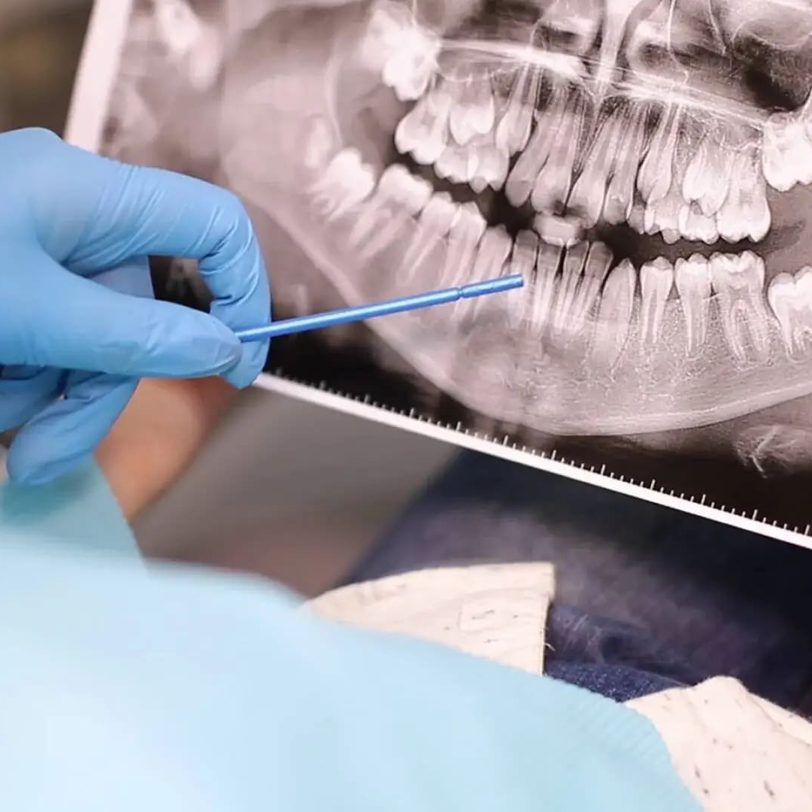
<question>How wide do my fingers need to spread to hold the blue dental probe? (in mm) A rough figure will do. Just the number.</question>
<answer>4</answer>
